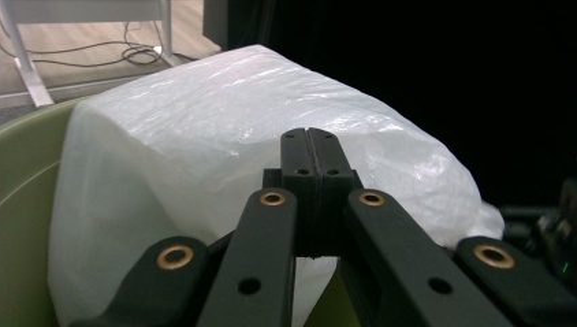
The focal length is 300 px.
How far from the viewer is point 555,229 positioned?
177 mm

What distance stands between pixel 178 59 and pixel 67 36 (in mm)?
708

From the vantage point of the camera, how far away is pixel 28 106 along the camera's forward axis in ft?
4.463

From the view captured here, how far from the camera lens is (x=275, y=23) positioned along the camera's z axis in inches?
58.53

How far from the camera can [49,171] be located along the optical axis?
0.564 ft

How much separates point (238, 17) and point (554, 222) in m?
1.756

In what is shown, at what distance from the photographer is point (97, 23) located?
2119 millimetres

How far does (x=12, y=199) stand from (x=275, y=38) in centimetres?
154.6

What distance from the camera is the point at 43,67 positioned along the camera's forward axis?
159.7 centimetres

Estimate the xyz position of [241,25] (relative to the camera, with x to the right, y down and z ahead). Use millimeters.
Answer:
(-266, -781, 1669)

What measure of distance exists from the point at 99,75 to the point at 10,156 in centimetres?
184.4

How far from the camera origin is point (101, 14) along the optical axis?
158.5cm

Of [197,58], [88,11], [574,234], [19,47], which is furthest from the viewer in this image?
[197,58]

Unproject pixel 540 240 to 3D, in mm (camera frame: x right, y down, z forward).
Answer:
(154, 47, 179)

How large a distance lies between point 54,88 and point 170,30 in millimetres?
740

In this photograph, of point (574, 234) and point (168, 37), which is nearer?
point (574, 234)

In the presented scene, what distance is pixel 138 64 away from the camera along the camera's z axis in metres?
1.840

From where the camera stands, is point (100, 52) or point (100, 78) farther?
point (100, 52)

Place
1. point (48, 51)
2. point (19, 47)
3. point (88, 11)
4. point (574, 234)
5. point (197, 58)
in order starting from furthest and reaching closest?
1. point (197, 58)
2. point (48, 51)
3. point (88, 11)
4. point (19, 47)
5. point (574, 234)

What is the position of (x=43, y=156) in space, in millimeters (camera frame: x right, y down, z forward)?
(-138, -4, 165)

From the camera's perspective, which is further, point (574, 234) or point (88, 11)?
point (88, 11)

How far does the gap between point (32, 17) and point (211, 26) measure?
92.3 cm

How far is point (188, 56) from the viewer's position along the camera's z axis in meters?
2.081
